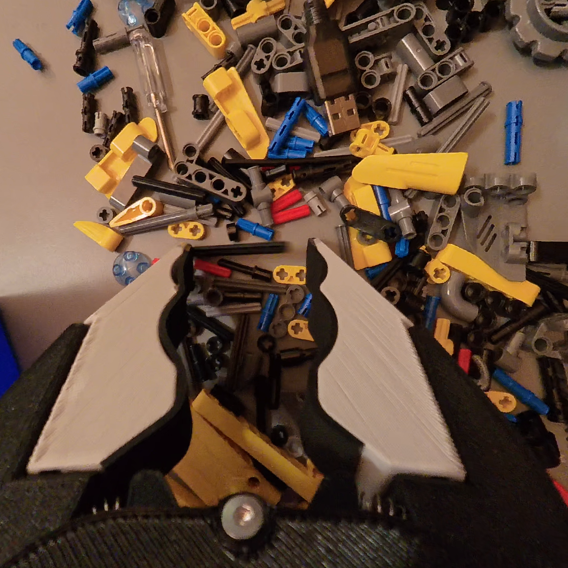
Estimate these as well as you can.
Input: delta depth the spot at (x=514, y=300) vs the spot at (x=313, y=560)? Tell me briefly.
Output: It's 103 mm farther away.
